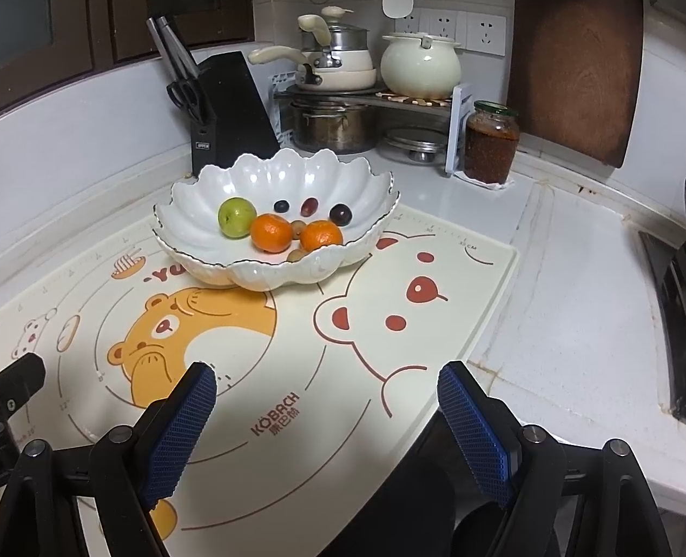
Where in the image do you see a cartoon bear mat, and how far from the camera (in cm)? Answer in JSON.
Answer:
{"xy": [322, 416], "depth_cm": 23.2}

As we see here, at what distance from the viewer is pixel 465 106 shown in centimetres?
50.2

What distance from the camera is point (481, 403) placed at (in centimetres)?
8.7

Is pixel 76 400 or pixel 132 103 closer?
pixel 76 400

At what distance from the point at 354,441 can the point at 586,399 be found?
21.3cm

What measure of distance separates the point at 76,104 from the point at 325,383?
0.57 metres

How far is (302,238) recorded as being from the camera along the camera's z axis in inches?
13.85

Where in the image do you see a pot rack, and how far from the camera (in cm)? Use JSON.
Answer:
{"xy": [459, 127], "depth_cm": 50.7}

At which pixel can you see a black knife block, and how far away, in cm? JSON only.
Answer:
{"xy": [234, 113], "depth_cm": 51.7}

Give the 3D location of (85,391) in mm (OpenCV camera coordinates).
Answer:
(-234, 106, 226)

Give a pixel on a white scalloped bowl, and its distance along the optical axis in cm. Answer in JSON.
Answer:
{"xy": [207, 211], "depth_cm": 42.5}

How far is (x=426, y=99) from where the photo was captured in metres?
0.55

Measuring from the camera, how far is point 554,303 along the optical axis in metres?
0.32

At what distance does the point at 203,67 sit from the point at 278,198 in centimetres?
28.0

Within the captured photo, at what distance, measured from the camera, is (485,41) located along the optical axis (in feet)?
1.69

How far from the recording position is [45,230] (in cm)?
38.7

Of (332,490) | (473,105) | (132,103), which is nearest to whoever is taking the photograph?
(332,490)

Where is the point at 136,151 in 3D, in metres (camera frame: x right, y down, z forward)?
(-0.379, -0.236, 0.497)

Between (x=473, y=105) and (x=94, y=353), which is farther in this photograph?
(x=473, y=105)

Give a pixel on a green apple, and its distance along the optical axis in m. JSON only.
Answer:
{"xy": [237, 217], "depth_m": 0.373}

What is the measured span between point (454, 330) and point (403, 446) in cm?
12.6

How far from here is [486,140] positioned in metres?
0.51

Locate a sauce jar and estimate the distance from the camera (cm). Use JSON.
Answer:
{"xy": [489, 140], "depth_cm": 50.7}
